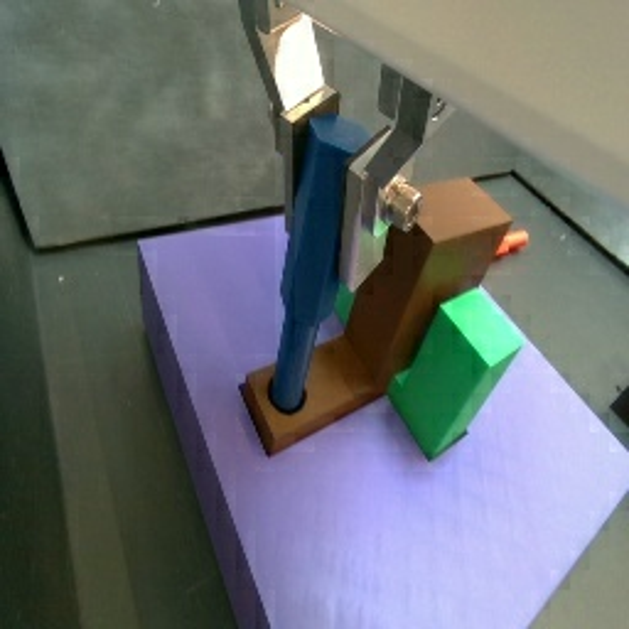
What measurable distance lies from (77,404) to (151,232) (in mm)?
136

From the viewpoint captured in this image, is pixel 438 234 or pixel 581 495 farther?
pixel 581 495

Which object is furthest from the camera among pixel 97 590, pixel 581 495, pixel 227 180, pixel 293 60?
pixel 227 180

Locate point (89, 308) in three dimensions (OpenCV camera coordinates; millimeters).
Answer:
(-151, -5, 266)

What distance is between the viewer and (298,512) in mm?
164

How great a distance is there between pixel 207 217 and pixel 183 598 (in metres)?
0.236

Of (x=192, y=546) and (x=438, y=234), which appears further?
(x=192, y=546)

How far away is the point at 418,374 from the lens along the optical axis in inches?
7.61

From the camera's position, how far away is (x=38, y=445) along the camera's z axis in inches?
7.49

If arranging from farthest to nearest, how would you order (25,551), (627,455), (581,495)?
(627,455), (581,495), (25,551)

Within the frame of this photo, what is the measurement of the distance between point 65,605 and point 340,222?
16.8 cm

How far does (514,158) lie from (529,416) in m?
0.486

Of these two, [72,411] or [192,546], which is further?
[72,411]

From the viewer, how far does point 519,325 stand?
1.249ft

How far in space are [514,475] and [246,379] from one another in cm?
14.6

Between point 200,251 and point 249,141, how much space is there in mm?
154

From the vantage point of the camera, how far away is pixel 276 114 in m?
0.128

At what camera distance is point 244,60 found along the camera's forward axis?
35.8cm

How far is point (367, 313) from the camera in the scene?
197mm

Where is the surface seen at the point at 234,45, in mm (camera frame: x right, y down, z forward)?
(-67, -188, 353)

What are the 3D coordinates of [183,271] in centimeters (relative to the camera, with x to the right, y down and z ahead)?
(-7.4, -2.0, 23.0)

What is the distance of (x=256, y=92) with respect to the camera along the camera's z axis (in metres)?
0.366

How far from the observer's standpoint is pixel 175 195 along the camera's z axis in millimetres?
330
